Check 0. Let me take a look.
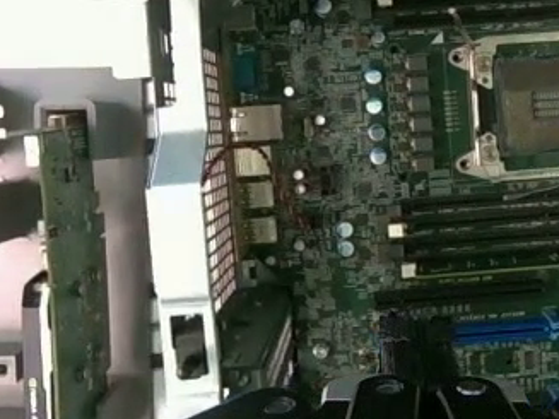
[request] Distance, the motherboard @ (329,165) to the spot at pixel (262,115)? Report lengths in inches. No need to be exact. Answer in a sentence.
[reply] The vector from the motherboard @ (329,165) to the spot at pixel (262,115) has a length of 2 in.
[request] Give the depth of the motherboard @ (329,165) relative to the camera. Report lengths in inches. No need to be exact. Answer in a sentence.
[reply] From the lens, the motherboard @ (329,165) is about 14 in away.
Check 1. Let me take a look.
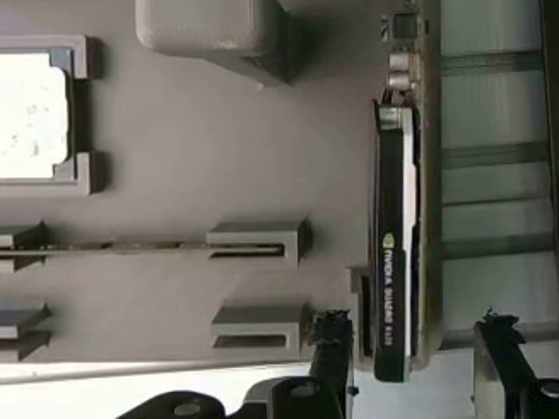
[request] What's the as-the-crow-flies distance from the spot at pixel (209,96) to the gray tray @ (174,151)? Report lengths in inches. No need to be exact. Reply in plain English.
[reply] Straight-line distance, the spot at pixel (209,96) to the gray tray @ (174,151): 1 in.
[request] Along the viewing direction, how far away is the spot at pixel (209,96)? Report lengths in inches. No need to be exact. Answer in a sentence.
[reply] The distance between the lens and the spot at pixel (209,96) is 11 in.
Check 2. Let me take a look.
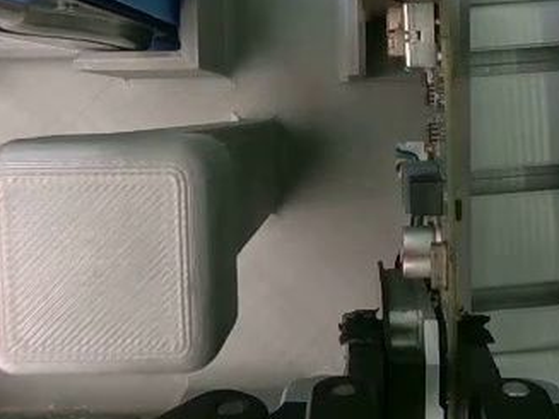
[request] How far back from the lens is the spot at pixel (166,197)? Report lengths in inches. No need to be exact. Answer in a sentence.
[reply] Measured from the camera, the spot at pixel (166,197) is 3 in away.
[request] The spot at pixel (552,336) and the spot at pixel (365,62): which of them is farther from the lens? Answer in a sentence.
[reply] Between the spot at pixel (552,336) and the spot at pixel (365,62), the one lying at greater depth is the spot at pixel (552,336).
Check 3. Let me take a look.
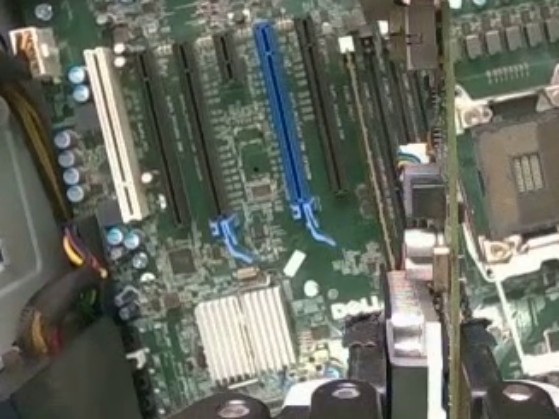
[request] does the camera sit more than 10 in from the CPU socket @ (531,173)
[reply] Yes
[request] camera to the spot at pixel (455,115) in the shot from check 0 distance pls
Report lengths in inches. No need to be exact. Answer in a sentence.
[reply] The depth of the spot at pixel (455,115) in the shot from check 0 is 13 in.
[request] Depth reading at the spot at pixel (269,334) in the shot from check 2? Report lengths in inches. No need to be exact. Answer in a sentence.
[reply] The spot at pixel (269,334) in the shot from check 2 sits 9 in from the camera.
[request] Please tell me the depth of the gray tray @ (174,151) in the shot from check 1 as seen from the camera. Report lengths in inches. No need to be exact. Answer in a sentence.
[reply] The image puts the gray tray @ (174,151) in the shot from check 1 at a depth of 11 in.
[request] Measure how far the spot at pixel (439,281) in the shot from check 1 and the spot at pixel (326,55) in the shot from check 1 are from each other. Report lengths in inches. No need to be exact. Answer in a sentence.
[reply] The spot at pixel (439,281) in the shot from check 1 and the spot at pixel (326,55) in the shot from check 1 are 4 in apart.
